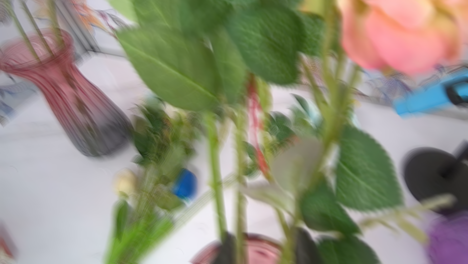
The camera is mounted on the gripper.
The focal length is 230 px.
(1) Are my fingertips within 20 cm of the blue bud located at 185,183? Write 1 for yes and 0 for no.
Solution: 0
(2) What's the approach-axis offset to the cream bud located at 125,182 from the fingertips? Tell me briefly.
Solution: 25.4 cm in the pointing direction.
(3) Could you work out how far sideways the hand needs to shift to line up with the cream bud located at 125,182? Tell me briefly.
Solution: 24.5 cm to the left, more or less.
